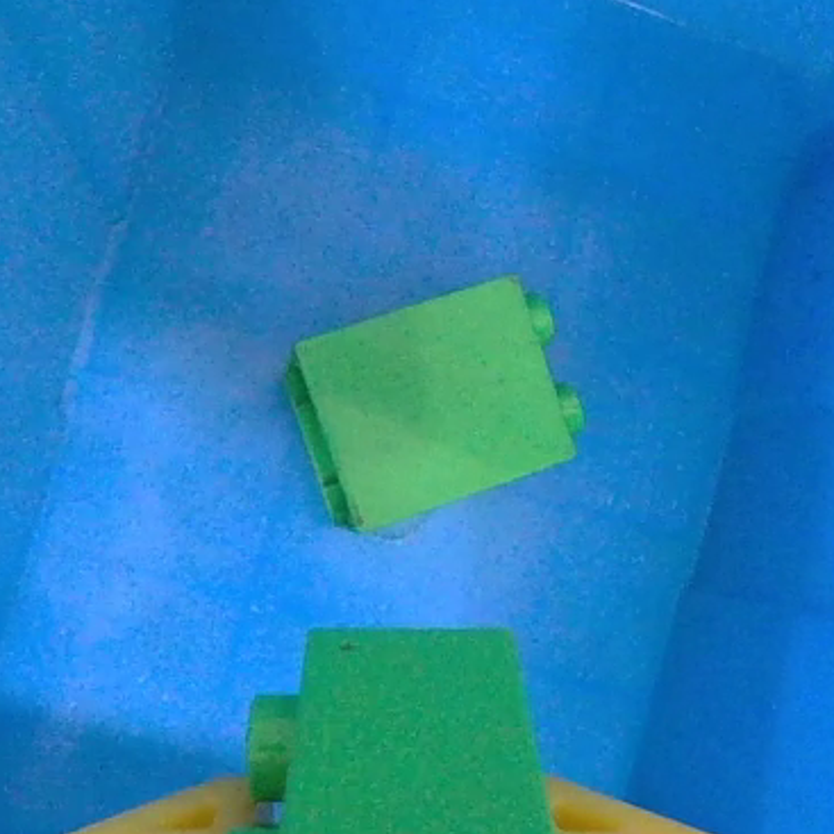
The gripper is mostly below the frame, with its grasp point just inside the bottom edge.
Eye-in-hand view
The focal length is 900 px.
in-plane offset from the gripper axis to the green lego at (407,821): 0.2 centimetres right and 2.2 centimetres up.
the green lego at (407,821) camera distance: 6.4 centimetres.
